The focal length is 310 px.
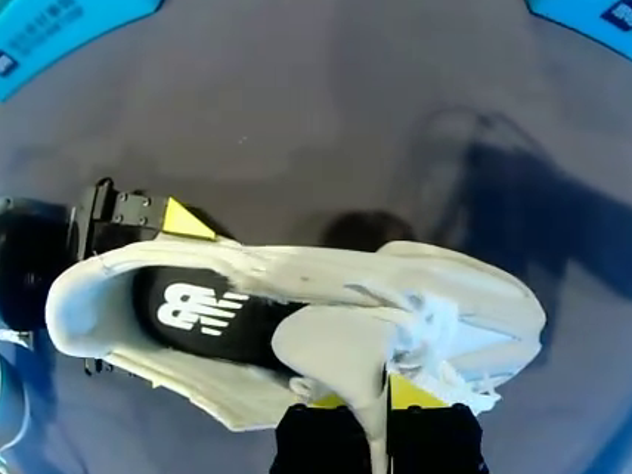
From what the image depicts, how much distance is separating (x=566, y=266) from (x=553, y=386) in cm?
11.3

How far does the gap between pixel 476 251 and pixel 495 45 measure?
0.663 ft

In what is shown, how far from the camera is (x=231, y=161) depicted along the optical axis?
22.5 centimetres

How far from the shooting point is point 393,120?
219mm

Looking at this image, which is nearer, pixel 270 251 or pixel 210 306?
pixel 270 251

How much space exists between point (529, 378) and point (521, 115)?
23.3cm

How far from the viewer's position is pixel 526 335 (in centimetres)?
13.9

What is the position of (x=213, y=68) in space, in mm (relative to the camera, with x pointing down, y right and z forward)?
(-144, -95, 231)

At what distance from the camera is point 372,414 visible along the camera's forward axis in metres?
0.088

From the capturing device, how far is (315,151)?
221 millimetres

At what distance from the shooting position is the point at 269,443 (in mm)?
212

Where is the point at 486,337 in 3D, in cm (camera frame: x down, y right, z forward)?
(5.2, 8.6, 13.6)

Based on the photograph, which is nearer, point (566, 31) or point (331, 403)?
point (331, 403)

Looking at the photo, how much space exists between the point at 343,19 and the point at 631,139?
1.107 ft

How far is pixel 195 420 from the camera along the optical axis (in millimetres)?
217

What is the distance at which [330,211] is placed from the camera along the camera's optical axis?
0.715ft

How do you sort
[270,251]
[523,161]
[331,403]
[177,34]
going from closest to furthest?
[331,403]
[270,251]
[523,161]
[177,34]

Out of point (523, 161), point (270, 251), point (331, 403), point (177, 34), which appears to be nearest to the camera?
point (331, 403)

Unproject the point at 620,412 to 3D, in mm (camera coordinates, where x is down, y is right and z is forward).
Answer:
(205, 343, 182)

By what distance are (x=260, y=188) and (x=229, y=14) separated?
18.5cm

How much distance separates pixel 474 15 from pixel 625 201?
0.248 meters

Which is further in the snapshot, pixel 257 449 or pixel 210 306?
pixel 257 449

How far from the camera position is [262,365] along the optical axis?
181mm
